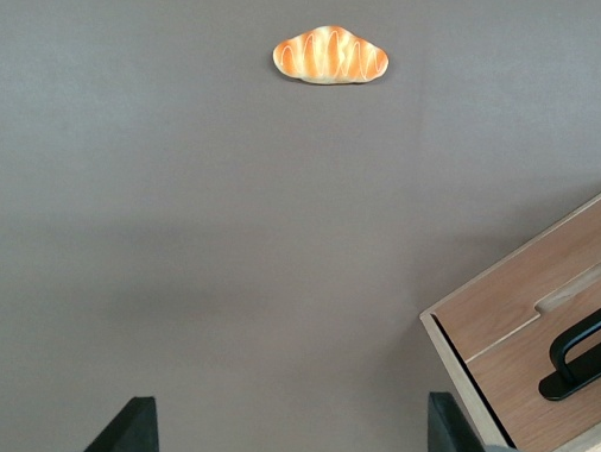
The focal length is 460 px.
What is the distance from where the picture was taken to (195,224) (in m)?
0.61

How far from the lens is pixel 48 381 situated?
2.151ft

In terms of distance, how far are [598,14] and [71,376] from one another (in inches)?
32.65

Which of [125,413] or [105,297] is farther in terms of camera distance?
[105,297]

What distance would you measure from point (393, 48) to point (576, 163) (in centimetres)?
27.5

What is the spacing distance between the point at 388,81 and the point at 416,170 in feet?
0.38

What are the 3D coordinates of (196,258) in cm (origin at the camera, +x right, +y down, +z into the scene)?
(-13.6, 4.3, 61.5)

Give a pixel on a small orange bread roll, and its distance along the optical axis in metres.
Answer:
(330, 56), 0.545 metres

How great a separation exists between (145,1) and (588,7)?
1.752ft

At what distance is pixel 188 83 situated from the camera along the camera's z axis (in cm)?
57.9

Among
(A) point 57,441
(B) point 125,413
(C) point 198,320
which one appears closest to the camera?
(B) point 125,413

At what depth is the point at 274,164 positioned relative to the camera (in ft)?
1.94

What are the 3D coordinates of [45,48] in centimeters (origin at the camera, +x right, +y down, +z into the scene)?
(-31.2, -21.8, 58.1)

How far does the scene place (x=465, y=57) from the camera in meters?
0.56

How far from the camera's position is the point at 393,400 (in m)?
0.63

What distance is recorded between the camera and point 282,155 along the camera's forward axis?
0.59 metres

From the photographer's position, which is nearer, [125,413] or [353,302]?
[125,413]

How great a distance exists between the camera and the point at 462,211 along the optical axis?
0.59m
